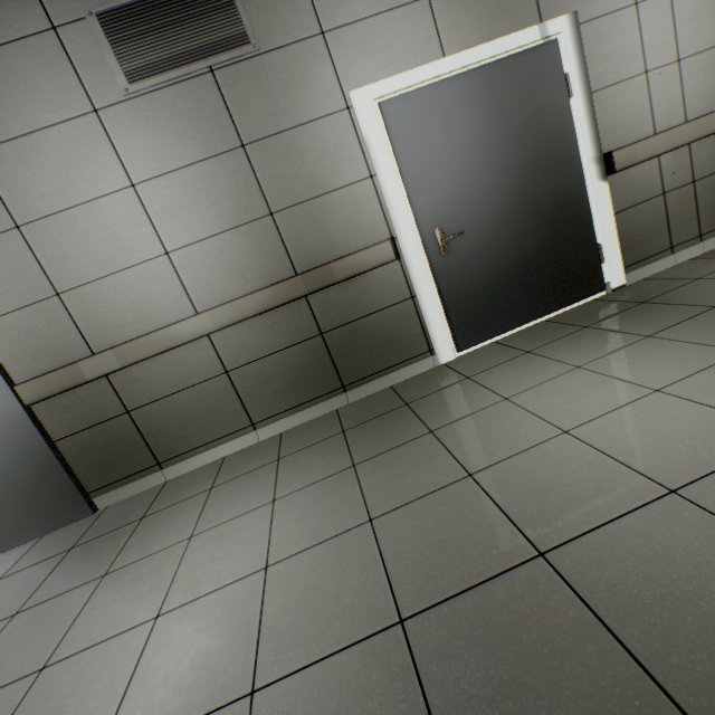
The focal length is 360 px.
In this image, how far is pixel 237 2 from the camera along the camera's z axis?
2.38 m

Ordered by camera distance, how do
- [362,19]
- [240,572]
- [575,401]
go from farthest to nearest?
[362,19]
[575,401]
[240,572]

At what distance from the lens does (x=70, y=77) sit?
7.63 feet

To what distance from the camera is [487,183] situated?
2877 millimetres

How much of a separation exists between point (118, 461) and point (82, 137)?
2359 millimetres

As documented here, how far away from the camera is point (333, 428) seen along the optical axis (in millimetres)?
2695

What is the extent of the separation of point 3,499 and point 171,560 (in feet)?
6.16

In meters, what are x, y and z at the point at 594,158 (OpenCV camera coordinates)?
(1.97, -1.65, 2.96)

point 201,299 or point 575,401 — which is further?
point 201,299

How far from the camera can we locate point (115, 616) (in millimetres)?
1644

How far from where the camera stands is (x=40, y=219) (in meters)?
2.46

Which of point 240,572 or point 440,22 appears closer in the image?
point 240,572

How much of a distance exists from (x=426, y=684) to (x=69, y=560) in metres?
2.47

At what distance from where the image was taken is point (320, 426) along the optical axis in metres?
2.83

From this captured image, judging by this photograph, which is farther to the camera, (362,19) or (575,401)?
(362,19)

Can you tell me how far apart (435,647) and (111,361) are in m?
2.75

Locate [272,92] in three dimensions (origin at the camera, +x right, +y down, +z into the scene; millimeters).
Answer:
(-603, -1871, 2521)

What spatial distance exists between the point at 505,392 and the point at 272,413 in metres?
1.82

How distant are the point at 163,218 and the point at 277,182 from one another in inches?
33.8

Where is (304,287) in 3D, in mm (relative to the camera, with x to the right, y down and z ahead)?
(-412, -542, 2775)

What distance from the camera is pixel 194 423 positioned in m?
2.90

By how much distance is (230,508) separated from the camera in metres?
2.15

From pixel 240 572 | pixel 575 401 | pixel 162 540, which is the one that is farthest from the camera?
pixel 162 540
